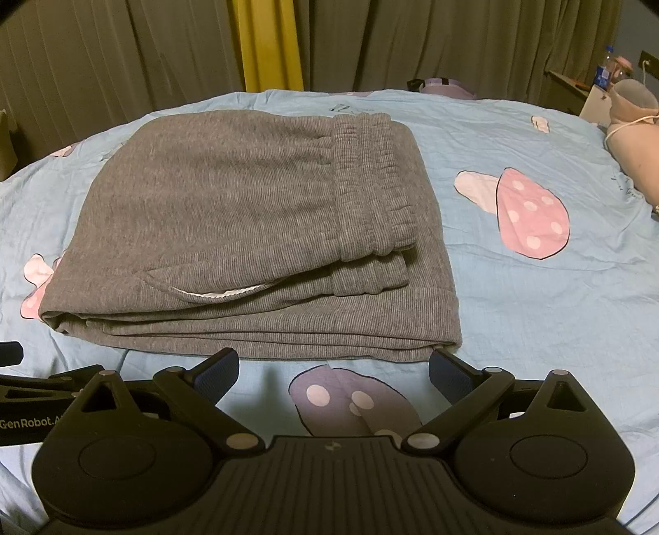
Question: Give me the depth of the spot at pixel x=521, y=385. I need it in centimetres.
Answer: 8.0 centimetres

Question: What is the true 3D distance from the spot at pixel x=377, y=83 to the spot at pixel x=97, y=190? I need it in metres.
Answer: 1.113 metres

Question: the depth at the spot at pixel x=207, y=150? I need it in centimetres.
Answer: 24.9 centimetres

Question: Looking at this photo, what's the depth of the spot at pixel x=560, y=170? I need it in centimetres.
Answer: 32.9 centimetres

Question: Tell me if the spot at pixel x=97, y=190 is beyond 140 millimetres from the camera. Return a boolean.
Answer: true

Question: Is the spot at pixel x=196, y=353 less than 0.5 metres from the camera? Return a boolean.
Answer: true

